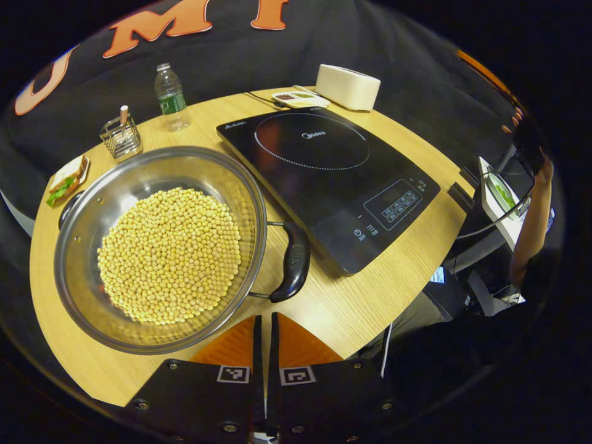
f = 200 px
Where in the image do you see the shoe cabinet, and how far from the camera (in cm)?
not visible
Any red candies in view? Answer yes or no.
no
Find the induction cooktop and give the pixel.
<329, 178>
